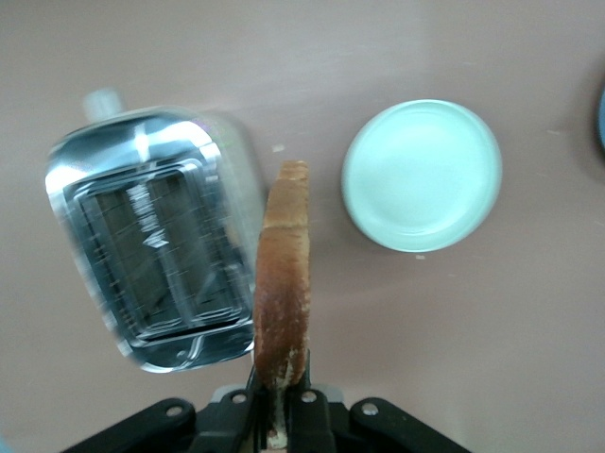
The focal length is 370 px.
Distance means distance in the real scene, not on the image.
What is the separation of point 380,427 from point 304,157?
0.42 m

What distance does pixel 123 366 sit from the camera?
584 mm

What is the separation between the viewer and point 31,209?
0.51 meters

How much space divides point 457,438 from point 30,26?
2.868ft

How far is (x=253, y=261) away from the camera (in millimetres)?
346

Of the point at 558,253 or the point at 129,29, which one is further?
the point at 558,253

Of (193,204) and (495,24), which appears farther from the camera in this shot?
(495,24)

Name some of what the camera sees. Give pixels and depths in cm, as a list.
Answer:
- pale green plate (423, 176): 49.3 cm
- toaster (152, 265): 34.0 cm
- slice (282, 274): 11.2 cm

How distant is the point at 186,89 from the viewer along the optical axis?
0.47 m

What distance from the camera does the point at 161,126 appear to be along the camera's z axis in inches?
11.93

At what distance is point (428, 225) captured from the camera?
1.672ft

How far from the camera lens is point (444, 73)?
0.46 m

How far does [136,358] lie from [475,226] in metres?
0.44

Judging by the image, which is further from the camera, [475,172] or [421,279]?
[421,279]

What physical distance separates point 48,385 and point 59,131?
1.349ft

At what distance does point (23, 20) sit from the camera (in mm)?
442

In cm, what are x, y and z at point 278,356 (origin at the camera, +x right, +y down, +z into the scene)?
(-0.9, 4.0, 11.5)

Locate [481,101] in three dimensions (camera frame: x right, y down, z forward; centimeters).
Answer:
(22.9, -16.8, 47.3)
